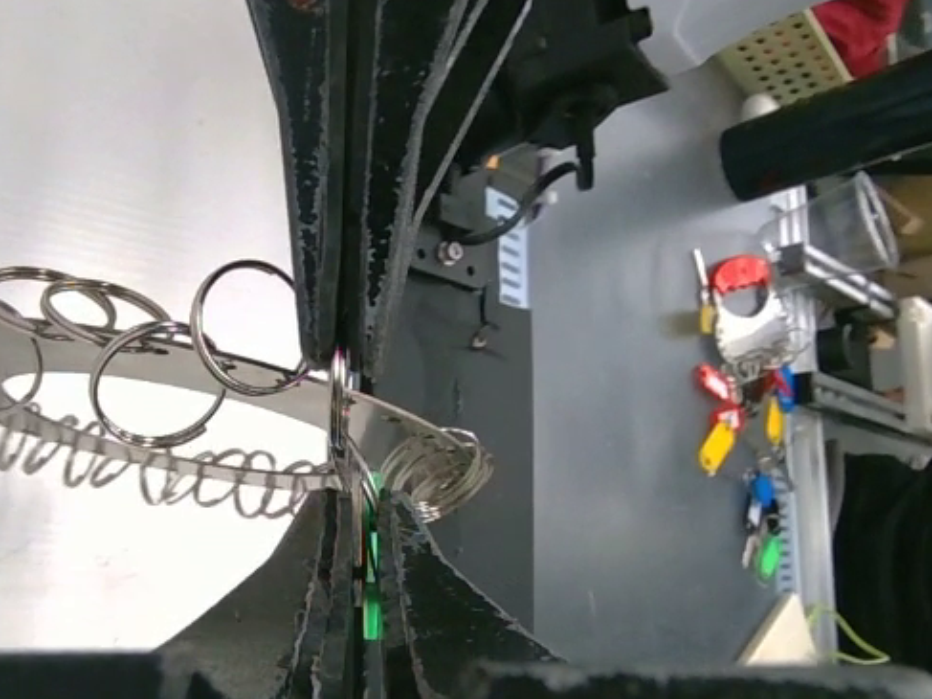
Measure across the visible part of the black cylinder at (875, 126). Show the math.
True size ≈ 6.2 cm
Opposite edges: (861, 80), (885, 155)
Size in the image = sqrt((885 - 861)^2 + (155 - 80)^2) = 79 px
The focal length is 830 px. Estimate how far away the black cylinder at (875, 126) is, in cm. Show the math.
Distance = focal length * true size / size in the image = 830 * 6.2 / 79 = 65.1 cm
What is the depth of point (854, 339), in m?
0.869
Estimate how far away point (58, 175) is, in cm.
33.7
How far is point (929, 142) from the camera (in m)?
0.638
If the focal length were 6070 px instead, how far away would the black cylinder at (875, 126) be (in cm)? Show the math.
Distance = focal length * true size / size in the image = 6070 * 6.2 / 79 = 476.4 cm
